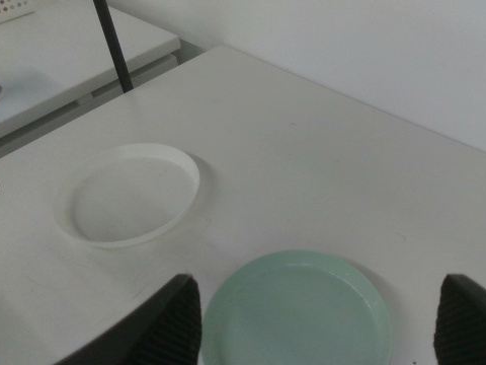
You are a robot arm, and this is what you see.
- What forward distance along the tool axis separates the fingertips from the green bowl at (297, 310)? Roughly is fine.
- 0.30 m
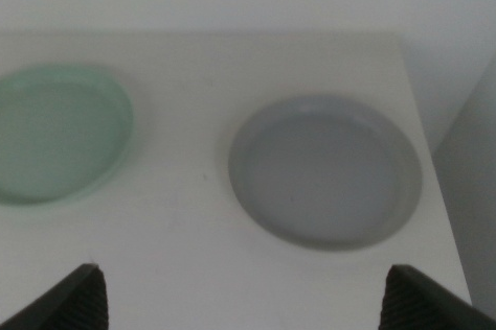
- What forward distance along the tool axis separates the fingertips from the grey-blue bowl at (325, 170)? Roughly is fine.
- 0.35 m
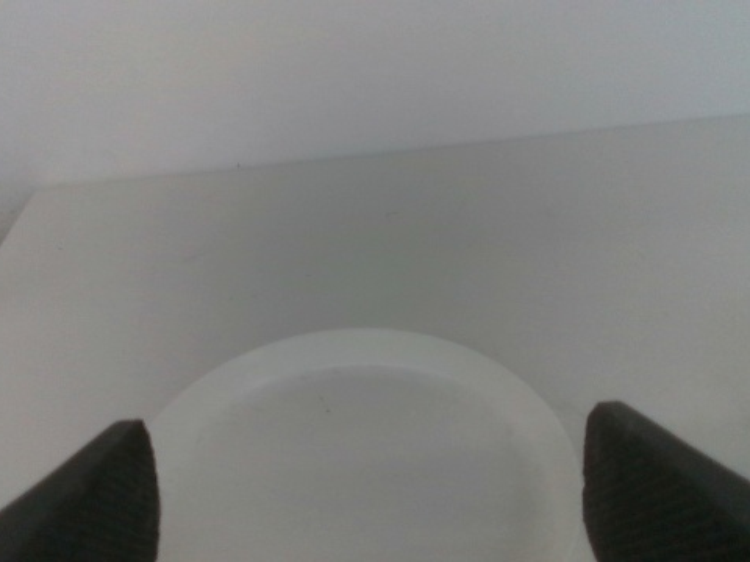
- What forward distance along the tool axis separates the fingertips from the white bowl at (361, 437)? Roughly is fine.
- 0.18 m
